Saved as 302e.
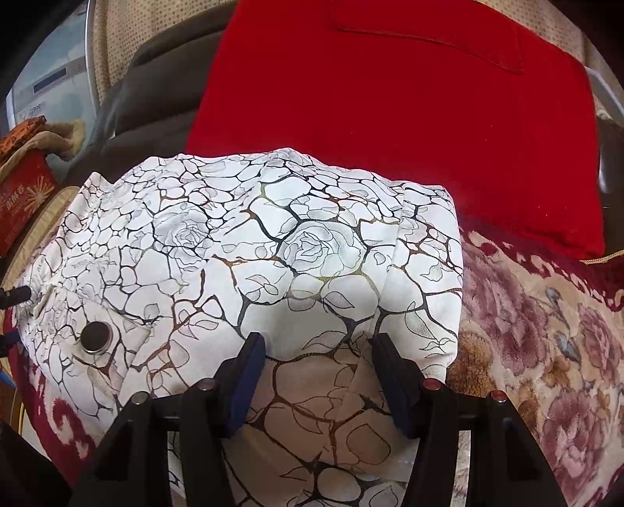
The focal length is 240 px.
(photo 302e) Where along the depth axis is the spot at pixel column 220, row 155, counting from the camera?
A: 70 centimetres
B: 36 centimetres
B
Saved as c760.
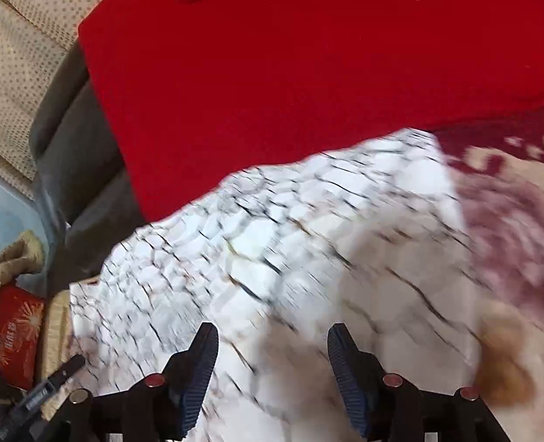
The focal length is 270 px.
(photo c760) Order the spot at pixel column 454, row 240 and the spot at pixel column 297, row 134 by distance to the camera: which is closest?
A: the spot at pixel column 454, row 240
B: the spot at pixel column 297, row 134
A
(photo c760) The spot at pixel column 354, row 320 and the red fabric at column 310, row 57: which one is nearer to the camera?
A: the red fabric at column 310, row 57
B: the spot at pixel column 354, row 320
B
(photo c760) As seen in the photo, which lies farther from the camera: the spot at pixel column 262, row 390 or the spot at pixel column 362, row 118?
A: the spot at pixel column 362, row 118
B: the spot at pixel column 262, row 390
A
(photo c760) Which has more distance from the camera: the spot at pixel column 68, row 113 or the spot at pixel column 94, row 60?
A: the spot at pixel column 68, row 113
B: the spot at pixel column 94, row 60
A
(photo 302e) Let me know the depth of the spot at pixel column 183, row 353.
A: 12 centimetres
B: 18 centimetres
A
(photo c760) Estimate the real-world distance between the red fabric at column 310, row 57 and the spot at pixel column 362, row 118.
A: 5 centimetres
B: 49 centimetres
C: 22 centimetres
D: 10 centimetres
D
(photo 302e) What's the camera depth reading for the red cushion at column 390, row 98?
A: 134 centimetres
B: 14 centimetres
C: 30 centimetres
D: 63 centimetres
C
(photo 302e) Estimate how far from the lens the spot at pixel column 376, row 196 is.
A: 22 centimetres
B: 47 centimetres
A
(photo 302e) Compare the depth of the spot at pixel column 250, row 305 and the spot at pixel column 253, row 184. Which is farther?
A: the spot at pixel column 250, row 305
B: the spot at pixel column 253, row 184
B
